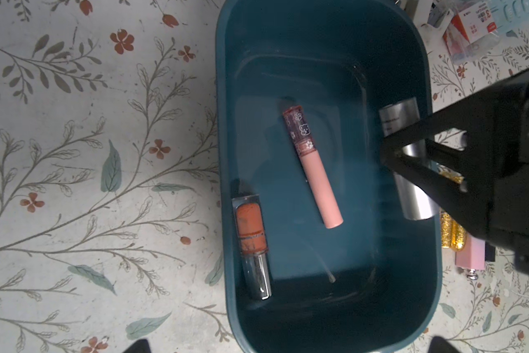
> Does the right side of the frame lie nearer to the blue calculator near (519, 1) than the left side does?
yes
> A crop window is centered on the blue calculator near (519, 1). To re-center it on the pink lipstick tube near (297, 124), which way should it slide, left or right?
left
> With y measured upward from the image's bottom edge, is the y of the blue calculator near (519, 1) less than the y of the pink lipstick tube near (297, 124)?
no
